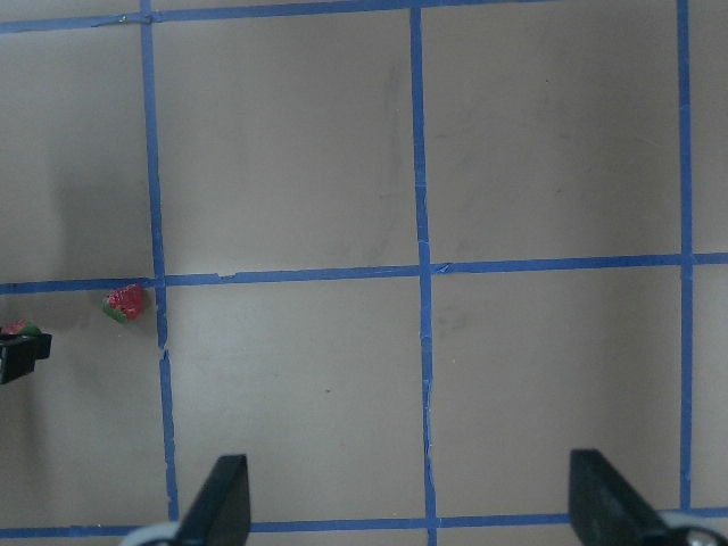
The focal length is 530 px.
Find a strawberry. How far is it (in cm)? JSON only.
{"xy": [125, 302], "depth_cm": 45.9}
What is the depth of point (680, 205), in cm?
47.3
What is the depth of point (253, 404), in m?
0.491
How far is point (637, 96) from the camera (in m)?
0.468
